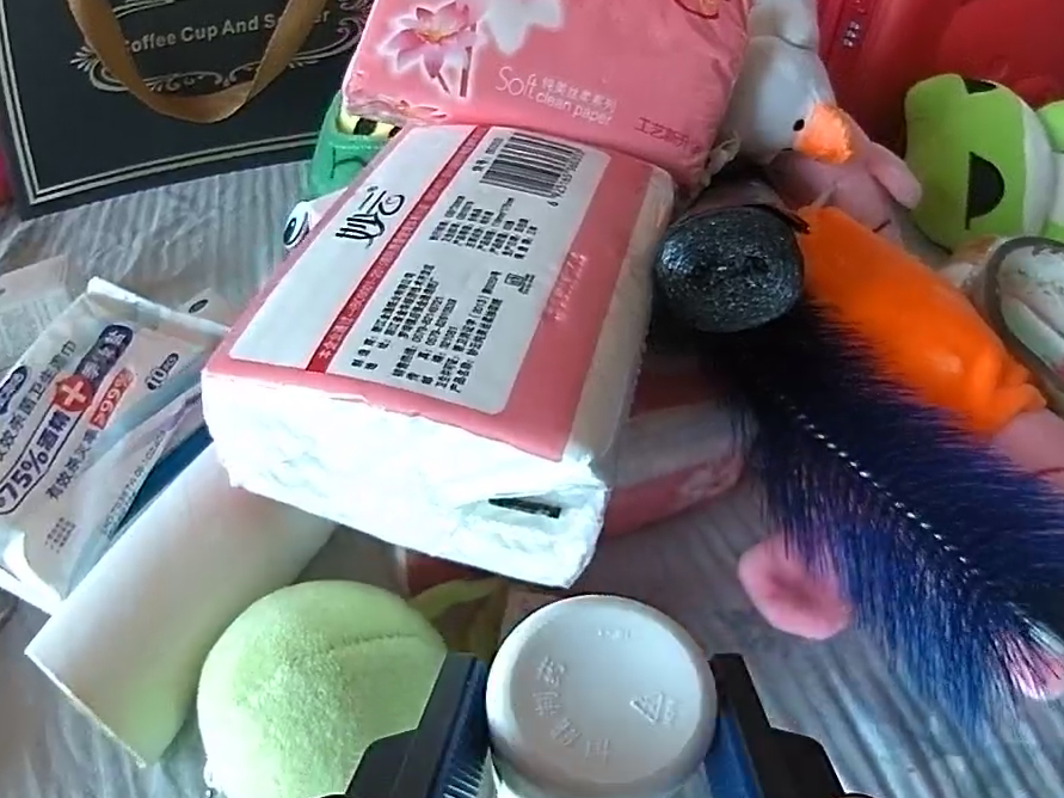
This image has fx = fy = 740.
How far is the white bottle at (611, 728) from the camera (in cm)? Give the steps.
True size ≈ 3.2 cm
Opposite edges: (487, 721), (714, 734)
Apparent size = sqrt((714 - 487)^2 + (734 - 721)^2) = 227 px
Distance from the camera = focal length * true size / apparent size = 740 * 3.2 / 227 = 10.4 cm
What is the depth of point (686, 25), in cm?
19.6
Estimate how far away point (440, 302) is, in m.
0.148
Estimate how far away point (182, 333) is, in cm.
22.4
